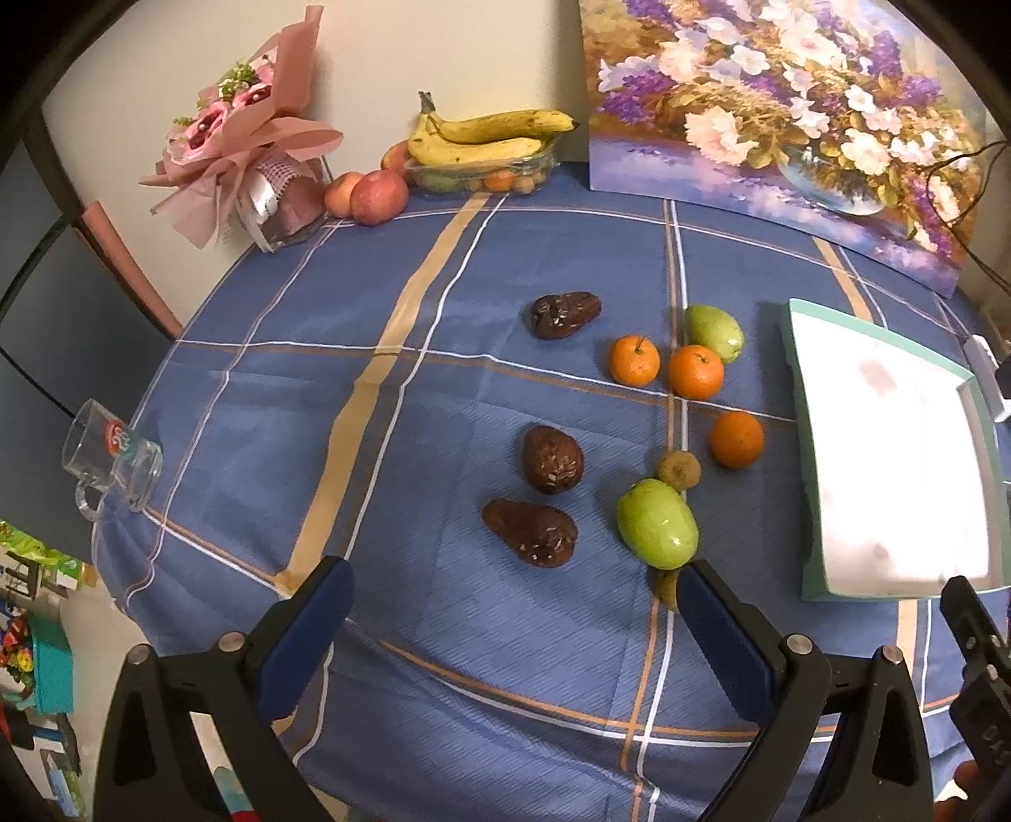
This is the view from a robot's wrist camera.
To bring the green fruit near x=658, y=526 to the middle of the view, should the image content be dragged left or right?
Left.
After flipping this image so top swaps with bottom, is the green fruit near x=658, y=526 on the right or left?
Right.
